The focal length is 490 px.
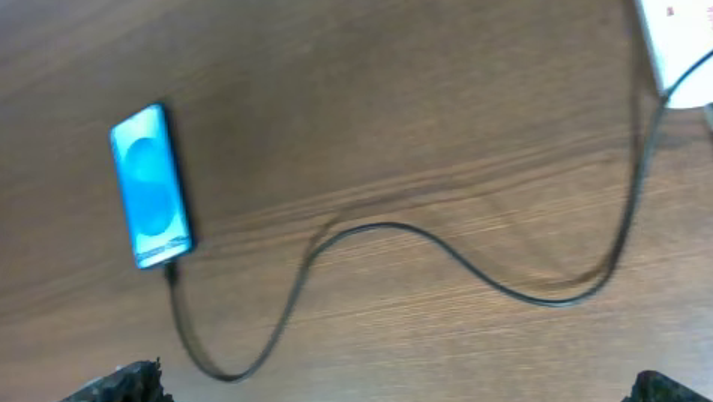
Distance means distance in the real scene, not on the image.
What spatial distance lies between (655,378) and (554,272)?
0.276 metres

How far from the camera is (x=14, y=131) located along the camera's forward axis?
632 mm

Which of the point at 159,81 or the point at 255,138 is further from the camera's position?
the point at 159,81

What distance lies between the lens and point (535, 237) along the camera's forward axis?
1.147 ft

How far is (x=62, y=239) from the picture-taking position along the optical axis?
577 mm

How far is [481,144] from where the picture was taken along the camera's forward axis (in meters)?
0.373

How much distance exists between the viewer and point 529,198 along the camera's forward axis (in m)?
0.354

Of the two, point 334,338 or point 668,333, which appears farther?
point 334,338

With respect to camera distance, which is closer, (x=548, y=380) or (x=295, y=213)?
(x=548, y=380)

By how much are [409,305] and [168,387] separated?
0.269m

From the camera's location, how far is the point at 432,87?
39.5 cm

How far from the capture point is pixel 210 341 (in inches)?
18.60

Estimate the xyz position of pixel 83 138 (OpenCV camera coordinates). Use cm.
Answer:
(-30.5, -6.9, 57.5)

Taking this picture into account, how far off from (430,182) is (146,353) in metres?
0.342

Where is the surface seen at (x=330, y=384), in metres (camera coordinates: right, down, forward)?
(-0.021, 0.156, 0.413)

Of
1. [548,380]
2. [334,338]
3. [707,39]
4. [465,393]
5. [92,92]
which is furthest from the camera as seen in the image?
[92,92]

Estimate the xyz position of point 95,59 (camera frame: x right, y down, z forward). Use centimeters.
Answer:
(-29.2, -15.9, 57.7)

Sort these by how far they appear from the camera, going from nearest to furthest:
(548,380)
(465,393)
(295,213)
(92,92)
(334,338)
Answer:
(548,380) < (465,393) < (334,338) < (295,213) < (92,92)

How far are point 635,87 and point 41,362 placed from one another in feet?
2.164

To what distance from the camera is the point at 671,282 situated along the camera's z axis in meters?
0.308

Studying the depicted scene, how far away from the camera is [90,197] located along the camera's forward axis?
562mm

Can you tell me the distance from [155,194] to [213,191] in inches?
2.59

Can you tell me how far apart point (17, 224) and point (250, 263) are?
0.345 metres
